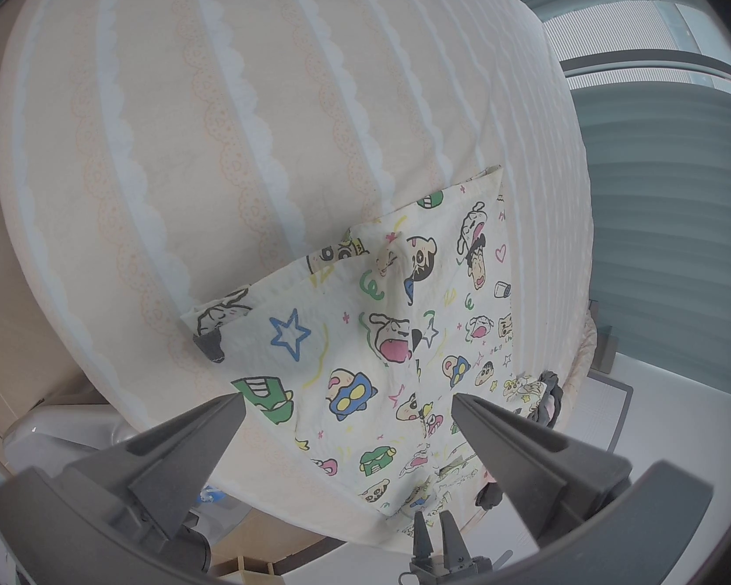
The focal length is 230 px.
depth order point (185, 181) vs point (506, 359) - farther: Point (506, 359).
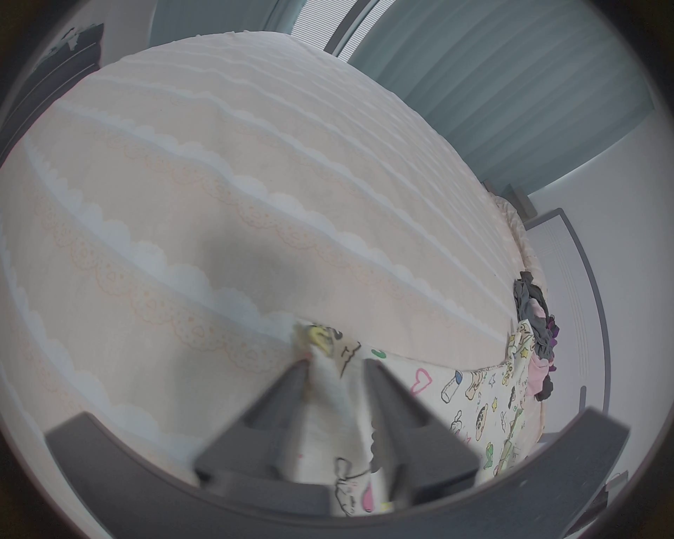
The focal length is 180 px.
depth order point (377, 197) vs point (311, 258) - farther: Point (377, 197).
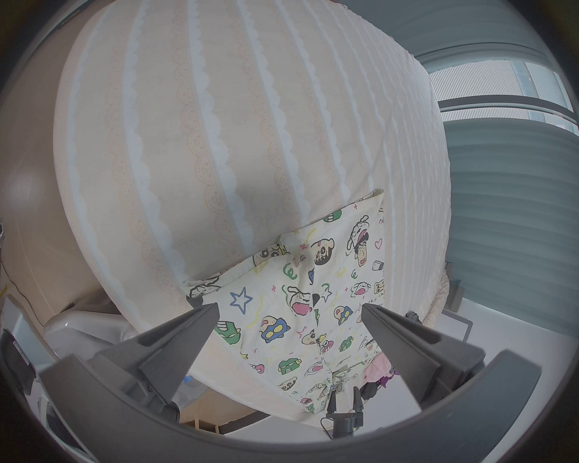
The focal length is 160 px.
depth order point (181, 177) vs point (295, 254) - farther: Point (295, 254).
